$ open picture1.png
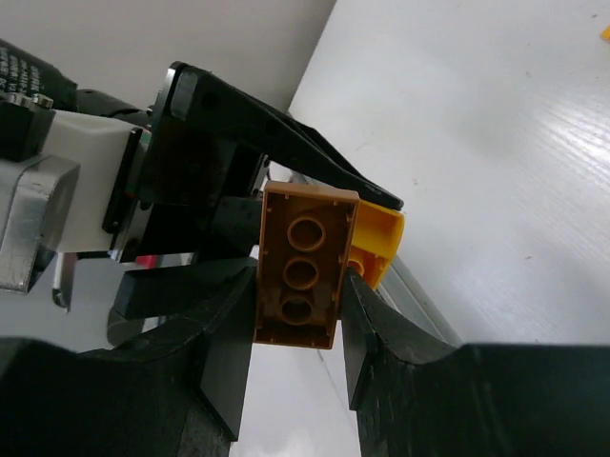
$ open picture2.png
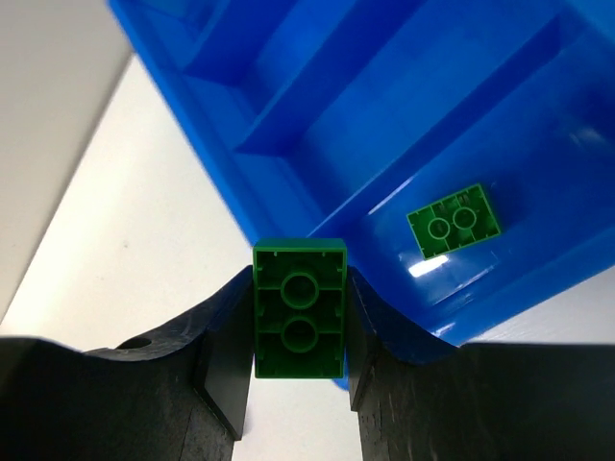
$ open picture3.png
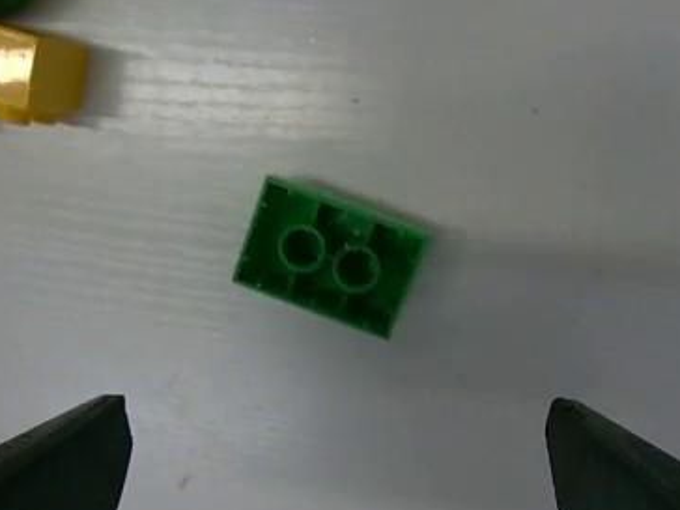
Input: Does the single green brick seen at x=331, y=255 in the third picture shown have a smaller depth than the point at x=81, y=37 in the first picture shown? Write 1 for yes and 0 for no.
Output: 1
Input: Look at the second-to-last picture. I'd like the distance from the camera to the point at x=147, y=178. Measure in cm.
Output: Approximately 42.6 centimetres
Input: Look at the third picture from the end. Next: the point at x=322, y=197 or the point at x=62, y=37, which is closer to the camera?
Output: The point at x=322, y=197
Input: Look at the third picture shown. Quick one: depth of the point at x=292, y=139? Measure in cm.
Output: Approximately 22.0 centimetres
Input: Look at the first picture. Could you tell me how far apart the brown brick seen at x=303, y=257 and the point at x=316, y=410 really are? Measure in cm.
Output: Approximately 51.4 centimetres
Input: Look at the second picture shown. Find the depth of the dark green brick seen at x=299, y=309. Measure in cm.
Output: Approximately 13.1 centimetres
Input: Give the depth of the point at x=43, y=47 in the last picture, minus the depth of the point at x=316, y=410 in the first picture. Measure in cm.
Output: -37.1 centimetres
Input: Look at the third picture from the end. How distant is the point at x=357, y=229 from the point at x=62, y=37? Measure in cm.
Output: Approximately 68.1 centimetres
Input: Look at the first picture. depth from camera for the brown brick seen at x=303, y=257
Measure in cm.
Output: Approximately 13.0 centimetres
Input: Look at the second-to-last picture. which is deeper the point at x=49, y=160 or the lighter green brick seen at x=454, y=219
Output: The point at x=49, y=160
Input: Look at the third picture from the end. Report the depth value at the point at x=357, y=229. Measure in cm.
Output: Approximately 18.6 centimetres
